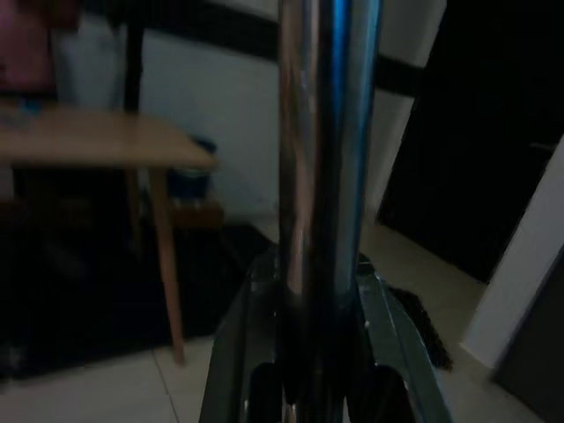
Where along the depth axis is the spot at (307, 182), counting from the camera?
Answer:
I'd say 6.4 centimetres.
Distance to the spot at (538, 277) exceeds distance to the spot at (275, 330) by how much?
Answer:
That's about 98.6 centimetres.
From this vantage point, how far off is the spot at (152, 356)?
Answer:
It's roughly 104.0 centimetres from the lens.
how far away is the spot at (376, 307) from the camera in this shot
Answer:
7.3 centimetres, roughly.
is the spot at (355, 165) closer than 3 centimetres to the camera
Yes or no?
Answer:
no
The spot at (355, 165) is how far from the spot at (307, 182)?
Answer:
They're about 0.9 centimetres apart.
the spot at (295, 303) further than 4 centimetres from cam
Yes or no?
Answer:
yes
